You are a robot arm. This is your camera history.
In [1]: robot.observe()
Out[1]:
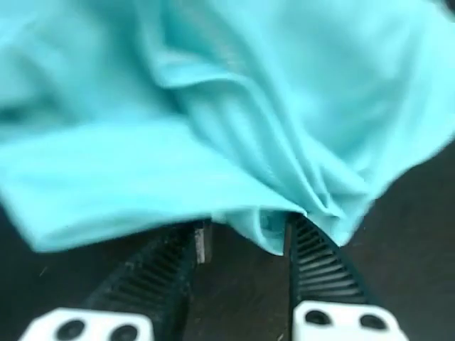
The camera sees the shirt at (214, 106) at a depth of 13.1cm.
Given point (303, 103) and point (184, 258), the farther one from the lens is point (303, 103).
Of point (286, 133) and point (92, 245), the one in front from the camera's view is point (286, 133).
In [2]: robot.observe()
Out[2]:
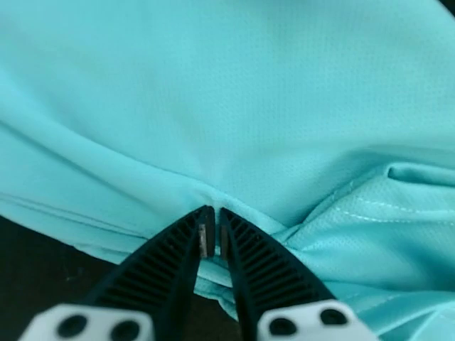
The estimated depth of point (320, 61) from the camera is 11.0cm.
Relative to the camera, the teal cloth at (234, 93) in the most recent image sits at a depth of 11.8cm.
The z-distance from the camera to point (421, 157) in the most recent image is 12.4cm.
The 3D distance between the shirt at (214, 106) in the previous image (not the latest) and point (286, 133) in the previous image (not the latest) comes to 3.2cm.
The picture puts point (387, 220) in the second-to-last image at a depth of 16.0cm.
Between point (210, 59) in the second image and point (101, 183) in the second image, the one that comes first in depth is point (210, 59) in the second image.
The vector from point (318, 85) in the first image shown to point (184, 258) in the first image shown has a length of 8.8cm.
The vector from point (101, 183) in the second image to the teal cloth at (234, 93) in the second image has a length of 7.1cm.
